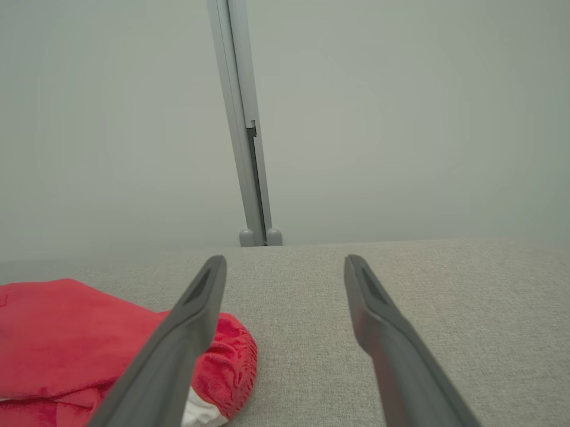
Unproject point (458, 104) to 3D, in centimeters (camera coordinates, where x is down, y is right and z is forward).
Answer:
(-21.6, 34.2, 59.7)

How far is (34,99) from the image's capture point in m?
0.660

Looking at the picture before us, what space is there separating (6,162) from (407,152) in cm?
97.7

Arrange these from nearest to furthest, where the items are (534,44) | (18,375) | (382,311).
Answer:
(382,311), (18,375), (534,44)

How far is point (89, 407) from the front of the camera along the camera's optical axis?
0.170m

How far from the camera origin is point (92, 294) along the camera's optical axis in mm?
260

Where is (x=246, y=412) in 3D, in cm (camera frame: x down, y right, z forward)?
(14.0, -2.7, 19.3)

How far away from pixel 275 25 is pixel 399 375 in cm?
64.0

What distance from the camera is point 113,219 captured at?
0.774 metres

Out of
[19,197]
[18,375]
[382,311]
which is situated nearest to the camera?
[382,311]

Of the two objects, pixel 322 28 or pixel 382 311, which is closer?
pixel 382 311

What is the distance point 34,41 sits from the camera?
23.98 inches

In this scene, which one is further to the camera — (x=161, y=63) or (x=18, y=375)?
(x=161, y=63)

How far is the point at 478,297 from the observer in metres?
0.286

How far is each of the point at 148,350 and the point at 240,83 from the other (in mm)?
636

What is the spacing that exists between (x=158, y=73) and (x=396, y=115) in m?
0.498

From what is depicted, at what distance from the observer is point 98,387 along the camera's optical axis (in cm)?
18.0

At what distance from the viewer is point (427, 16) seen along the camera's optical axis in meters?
0.545

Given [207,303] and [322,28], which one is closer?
[207,303]

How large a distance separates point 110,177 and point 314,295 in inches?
25.64

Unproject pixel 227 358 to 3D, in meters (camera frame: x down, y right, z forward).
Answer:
(0.093, -0.037, 0.179)

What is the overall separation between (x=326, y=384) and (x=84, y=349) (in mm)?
182

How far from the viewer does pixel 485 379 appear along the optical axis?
203 millimetres
